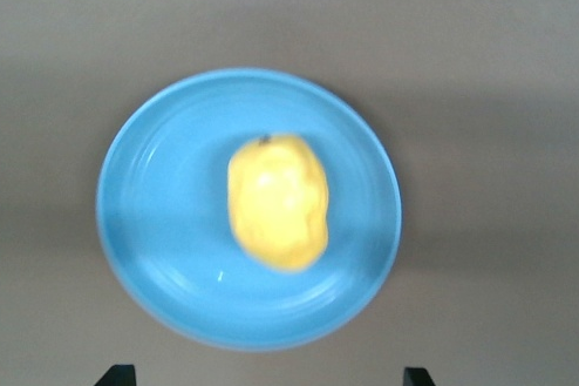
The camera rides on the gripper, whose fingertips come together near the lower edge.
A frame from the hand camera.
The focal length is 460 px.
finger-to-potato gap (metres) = 0.118
